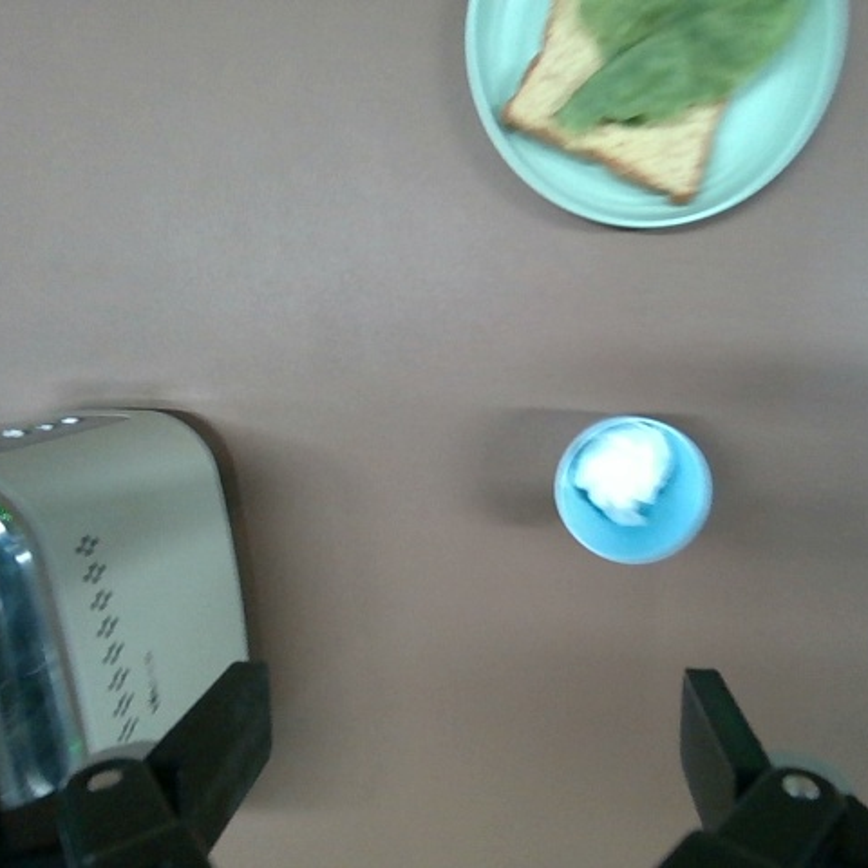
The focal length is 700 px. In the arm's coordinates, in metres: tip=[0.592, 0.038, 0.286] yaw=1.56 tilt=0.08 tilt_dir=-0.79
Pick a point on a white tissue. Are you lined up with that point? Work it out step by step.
White tissue: at (621, 471)
Where the gripper would land: (529, 476)
Gap right in the image ≈ 0.054 m
Gap up in the image ≈ 0.010 m
Image right, in the arm's axes = (cos(yaw), sin(yaw)) = (cos(1.56), sin(1.56)) = (0.011, 1.000)
Image up, in the arm's axes = (-sin(yaw), cos(yaw)) = (-1.000, 0.011)
Move = gap right * image right + gap up * image up = 0.054 * (0.011, 1.000) + 0.010 * (-1.000, 0.011) = (-0.009, 0.054) m
New position = tip + move = (0.592, 0.038) + (-0.009, 0.054) = (0.583, 0.092) m
Distance to move = sqrt((-0.009)^2 + 0.054^2) = 0.055 m
Lined up (within 0.02 m)? 0.055 >= 0.02, so no
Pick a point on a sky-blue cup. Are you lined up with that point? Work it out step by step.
Sky-blue cup: at (679, 514)
Where the gripper would land: (529, 476)
Gap right in the image ≈ 0.083 m
Gap up in the image ≈ -0.010 m
Image right, in the arm's axes = (cos(yaw), sin(yaw)) = (cos(1.56), sin(1.56)) = (0.011, 1.000)
Image up, in the arm's axes = (-sin(yaw), cos(yaw)) = (-1.000, 0.011)
Move = gap right * image right + gap up * image up = 0.083 * (0.011, 1.000) + (-0.010) * (-1.000, 0.011) = (0.011, 0.083) m
New position = tip + move = (0.592, 0.038) + (0.011, 0.083) = (0.603, 0.121) m
Distance to move = sqrt(0.011^2 + 0.083^2) = 0.084 m
Lined up (within 0.02 m)? 0.084 >= 0.02, so no
